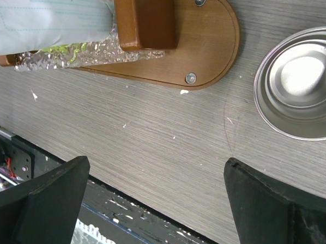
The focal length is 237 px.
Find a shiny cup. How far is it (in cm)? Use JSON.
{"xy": [320, 83], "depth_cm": 22.5}
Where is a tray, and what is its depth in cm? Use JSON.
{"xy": [181, 48], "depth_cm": 25.0}
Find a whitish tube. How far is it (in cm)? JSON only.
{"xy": [39, 21], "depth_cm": 14.8}
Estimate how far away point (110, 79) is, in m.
0.336
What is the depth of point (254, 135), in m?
0.270
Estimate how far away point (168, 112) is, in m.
0.309
